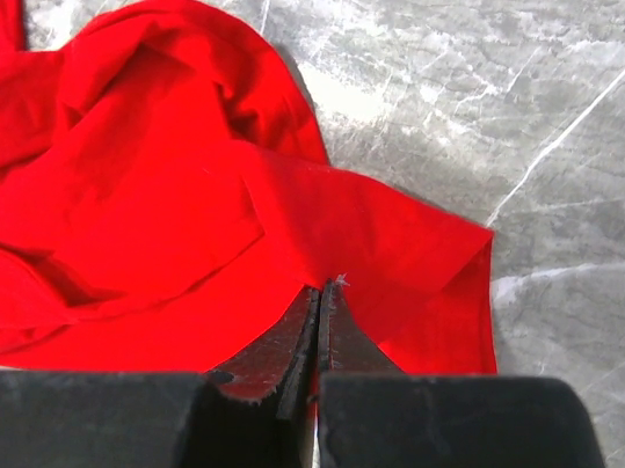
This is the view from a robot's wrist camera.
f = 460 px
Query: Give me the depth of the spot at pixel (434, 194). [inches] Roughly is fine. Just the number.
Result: 8
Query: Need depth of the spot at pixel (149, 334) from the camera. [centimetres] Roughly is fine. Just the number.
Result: 25
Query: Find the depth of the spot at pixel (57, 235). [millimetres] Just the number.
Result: 250
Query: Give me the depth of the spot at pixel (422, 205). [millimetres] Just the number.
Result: 203
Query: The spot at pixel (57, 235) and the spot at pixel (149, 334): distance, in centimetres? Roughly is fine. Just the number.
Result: 7
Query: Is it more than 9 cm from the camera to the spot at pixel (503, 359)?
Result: yes
